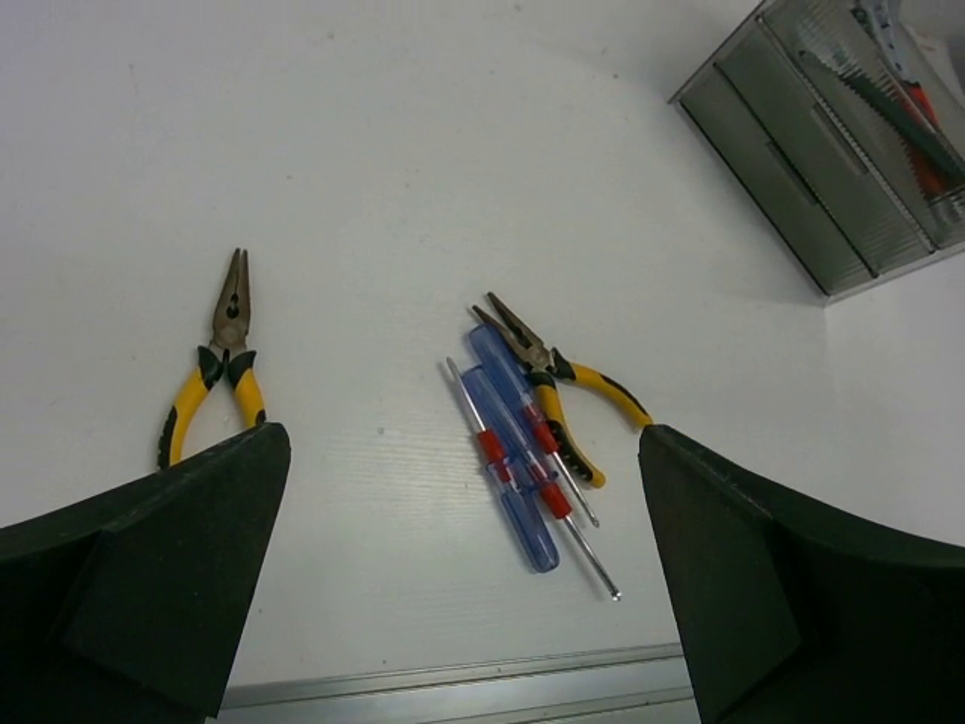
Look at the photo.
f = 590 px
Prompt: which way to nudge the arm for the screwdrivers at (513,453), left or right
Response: right

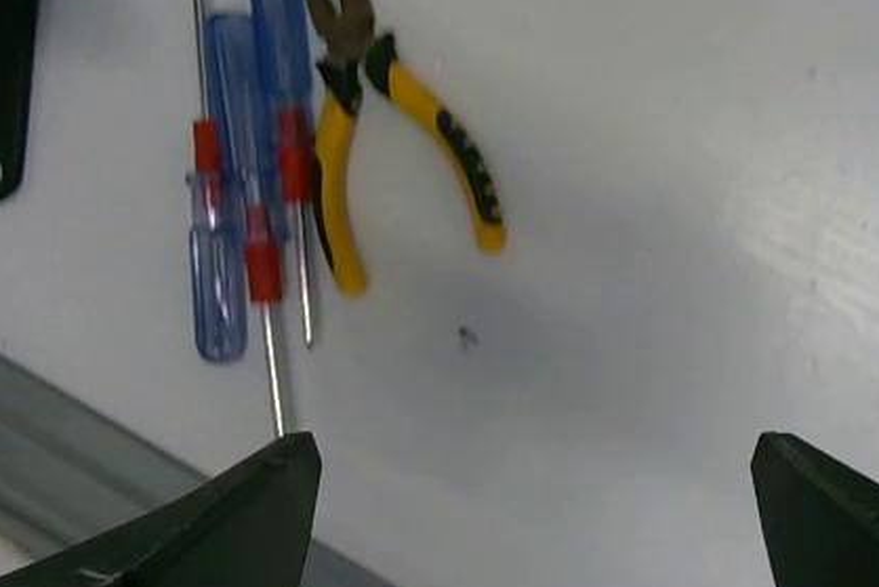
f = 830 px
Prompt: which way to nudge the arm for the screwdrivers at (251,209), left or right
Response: left

